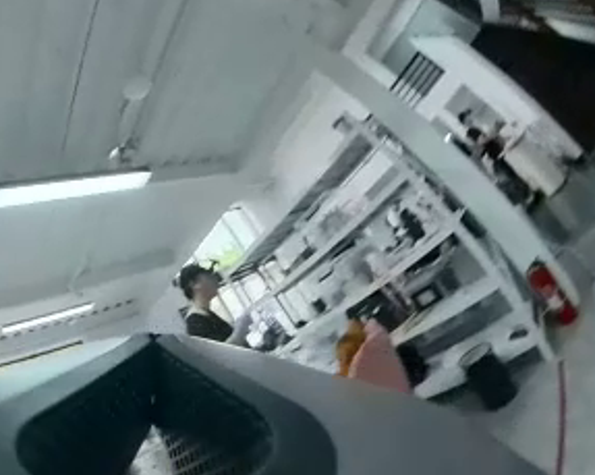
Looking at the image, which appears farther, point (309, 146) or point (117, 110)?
point (309, 146)

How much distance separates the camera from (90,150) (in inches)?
76.01

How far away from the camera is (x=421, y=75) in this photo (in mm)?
7094

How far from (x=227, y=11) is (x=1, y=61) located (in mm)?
1531

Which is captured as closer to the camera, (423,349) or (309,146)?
(423,349)

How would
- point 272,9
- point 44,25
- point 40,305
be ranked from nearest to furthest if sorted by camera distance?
point 44,25
point 272,9
point 40,305

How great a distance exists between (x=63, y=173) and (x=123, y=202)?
0.84 meters

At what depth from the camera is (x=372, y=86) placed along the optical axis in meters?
2.46

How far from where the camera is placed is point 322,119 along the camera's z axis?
20.562 ft

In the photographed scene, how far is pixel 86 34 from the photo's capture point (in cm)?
122.7

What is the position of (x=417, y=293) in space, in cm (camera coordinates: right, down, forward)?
(87.3, 40.4, 242.4)

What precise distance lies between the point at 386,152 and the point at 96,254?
10.490 ft

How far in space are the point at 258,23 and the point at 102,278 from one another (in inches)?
136.41

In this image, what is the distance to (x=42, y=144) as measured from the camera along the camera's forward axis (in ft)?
5.14

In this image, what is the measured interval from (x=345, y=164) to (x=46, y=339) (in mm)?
5260

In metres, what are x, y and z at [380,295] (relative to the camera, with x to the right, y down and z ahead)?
(0.636, 0.439, 2.564)

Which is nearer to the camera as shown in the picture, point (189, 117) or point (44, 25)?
point (44, 25)

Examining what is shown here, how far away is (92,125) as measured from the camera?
5.794 ft

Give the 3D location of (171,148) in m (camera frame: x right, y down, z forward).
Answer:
(-1.101, -0.803, 2.591)

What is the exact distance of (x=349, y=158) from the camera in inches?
98.17

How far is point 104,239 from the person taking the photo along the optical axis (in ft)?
9.99

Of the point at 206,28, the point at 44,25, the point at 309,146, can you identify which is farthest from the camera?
the point at 309,146

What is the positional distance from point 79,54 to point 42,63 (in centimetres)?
23.3
